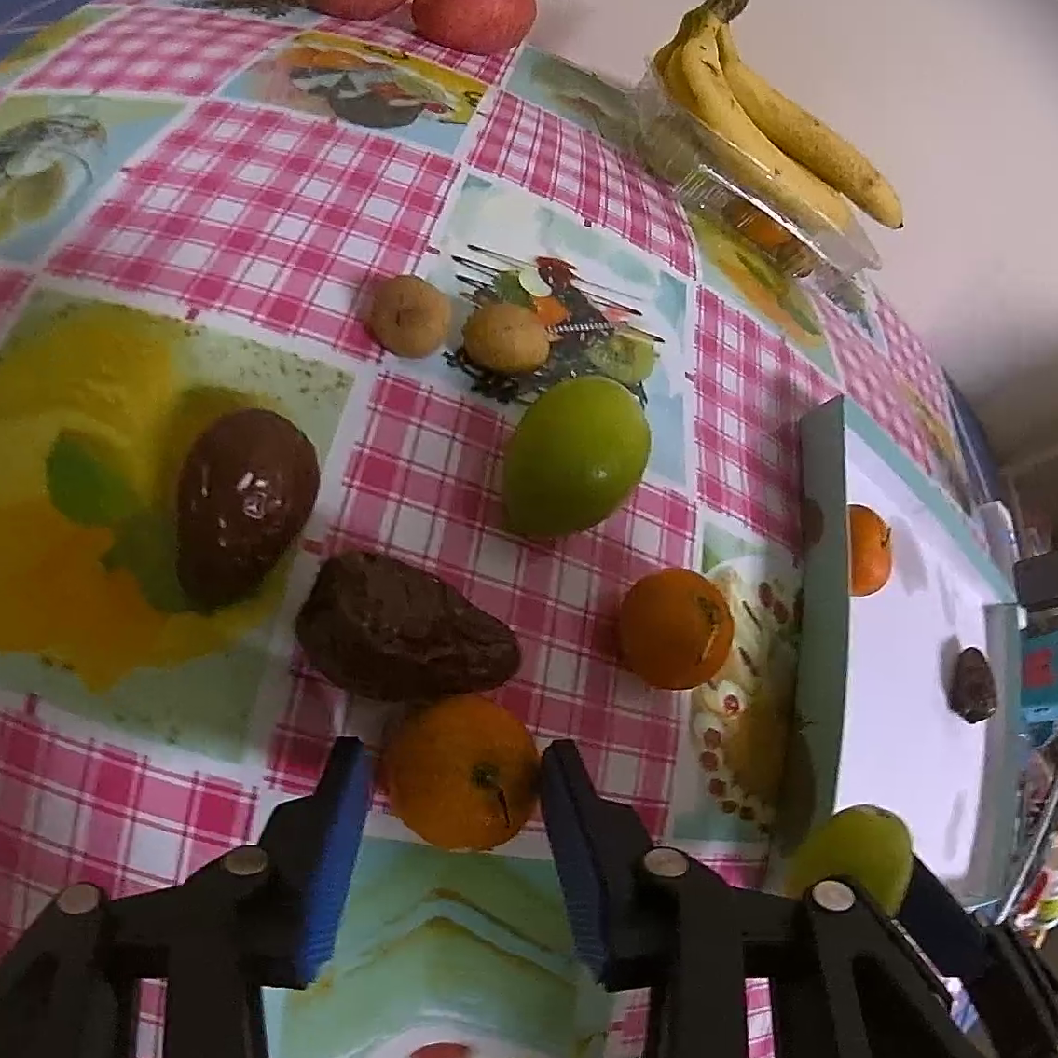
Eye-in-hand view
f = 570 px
Question: How wide should I open the fingers to get around the orange at <462, 760>, in cm? Number only.
Answer: 3.5

